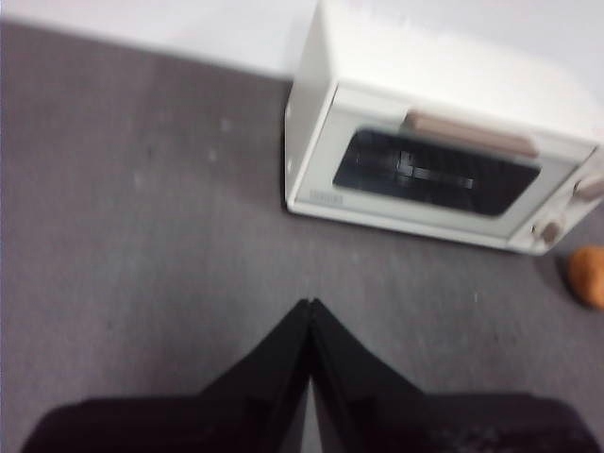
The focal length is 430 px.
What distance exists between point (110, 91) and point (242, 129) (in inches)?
7.06

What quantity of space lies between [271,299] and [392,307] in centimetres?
13.8

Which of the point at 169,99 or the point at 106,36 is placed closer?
the point at 169,99

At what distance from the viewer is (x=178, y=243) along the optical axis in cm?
44.9

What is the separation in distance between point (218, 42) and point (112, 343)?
513 millimetres

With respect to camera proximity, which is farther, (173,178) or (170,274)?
(173,178)

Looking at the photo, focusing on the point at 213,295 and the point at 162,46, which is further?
the point at 162,46

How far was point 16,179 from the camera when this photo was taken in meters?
0.440

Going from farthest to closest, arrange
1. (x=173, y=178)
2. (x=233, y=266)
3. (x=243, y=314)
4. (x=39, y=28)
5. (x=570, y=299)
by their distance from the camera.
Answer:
(x=39, y=28) > (x=570, y=299) > (x=173, y=178) > (x=233, y=266) > (x=243, y=314)

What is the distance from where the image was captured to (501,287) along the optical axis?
0.553 metres

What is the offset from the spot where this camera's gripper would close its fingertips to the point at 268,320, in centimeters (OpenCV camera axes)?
(-4.1, 6.2, 29.6)

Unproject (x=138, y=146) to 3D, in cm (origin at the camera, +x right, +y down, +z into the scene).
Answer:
(-20.8, -9.8, 52.5)

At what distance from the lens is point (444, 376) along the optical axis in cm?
43.8

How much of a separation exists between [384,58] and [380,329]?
0.277 metres

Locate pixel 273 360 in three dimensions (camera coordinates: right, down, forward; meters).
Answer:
(-0.008, 0.028, 0.092)

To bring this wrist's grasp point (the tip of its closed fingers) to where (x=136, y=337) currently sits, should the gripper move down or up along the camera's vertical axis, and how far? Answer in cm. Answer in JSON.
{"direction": "down", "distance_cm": 6.5}

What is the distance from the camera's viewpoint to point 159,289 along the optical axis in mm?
407

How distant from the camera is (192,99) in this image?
24.49 inches

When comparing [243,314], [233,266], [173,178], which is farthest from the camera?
[173,178]

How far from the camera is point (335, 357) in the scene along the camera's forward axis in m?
0.093

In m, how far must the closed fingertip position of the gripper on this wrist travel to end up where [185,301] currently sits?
0.310

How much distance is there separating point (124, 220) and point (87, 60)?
30.4 cm

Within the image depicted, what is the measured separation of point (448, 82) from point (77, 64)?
0.495 m

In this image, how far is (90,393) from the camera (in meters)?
0.332

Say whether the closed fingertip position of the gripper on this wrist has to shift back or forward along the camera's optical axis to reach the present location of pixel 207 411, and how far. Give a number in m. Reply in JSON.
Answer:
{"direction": "back", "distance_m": 0.068}

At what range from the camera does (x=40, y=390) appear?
323 mm

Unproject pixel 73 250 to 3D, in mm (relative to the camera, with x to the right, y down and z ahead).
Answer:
(-223, 22, 407)
